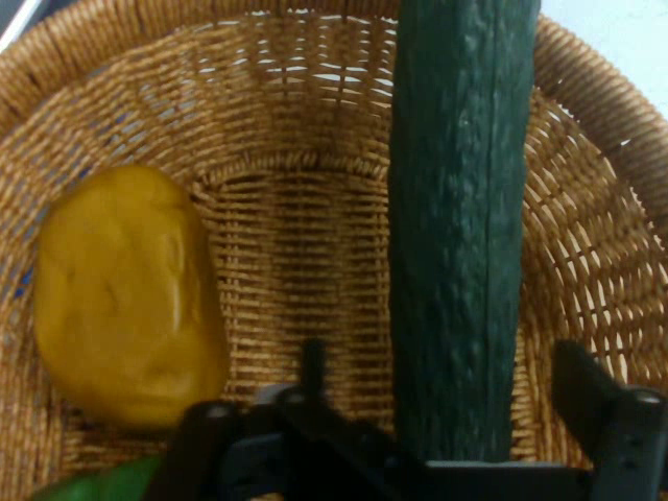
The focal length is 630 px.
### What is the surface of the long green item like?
Its dark green skin looks slightly bumpy, with faint ridges running lengthwise.

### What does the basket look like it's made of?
Woven wicker or a similar material

### Determine the additional camera distance of the spot at 313,182 over the spot at 34,135. Give it in centimetres.
Approx. 4.0cm.

### Which is nearer in depth, the spot at 177,377 or the spot at 546,422?
The spot at 177,377.

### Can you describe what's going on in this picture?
A round woven basket is seen from above, holding a long dark green cucumber and a rounded yellow-orange item. Part of something bright green shows at the bottom left. Black gripper parts reach in along the bottom edge.

### From the camera's point of view, is the yellow vegetable located at 125,292 or the cucumber located at 459,208 farther away?
The yellow vegetable.

